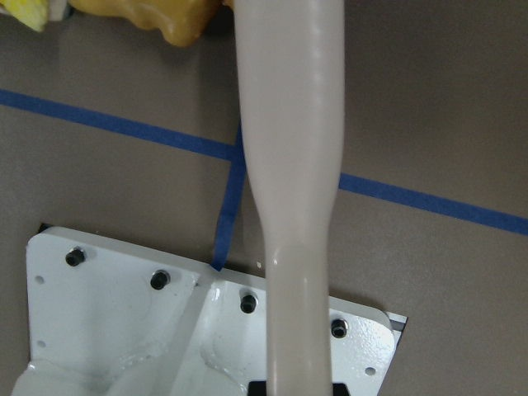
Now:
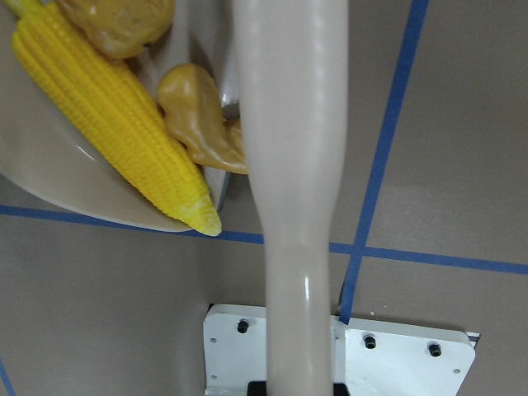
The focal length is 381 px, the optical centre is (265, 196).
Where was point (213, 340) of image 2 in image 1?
[39, 279]
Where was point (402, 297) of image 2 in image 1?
hidden
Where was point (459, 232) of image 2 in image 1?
[380, 139]
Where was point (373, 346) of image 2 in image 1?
[251, 308]
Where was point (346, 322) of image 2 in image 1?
[219, 269]
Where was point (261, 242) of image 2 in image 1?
[111, 128]
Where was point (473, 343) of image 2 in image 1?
[398, 333]
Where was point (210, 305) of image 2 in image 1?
[42, 227]
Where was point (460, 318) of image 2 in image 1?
[379, 287]
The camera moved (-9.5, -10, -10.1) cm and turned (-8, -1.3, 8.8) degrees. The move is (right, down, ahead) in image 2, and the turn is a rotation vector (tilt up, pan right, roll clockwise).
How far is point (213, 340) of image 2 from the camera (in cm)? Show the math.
In image 1: (39, 279)
Lens distortion: small
With the camera's turn undone = (39, 279) rotated by (8, 1.3, -8.8) degrees = (67, 255)
Disparity in x = 67 - 213 = -146 px
Pixels from centre = 67 - 265 = -198 px
Depth = (focal length * move right - pixels from centre * move ahead) / disparity = (381 * (-9.5) - (-198) * (-10.1)) / (-146) = (-3619.5 - 1999.8) / (-146) = -5619.3 / (-146) = 38.5 cm
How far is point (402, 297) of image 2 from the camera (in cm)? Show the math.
In image 1: hidden, so can't triangulate
Estimated depth ~ 34.6 cm
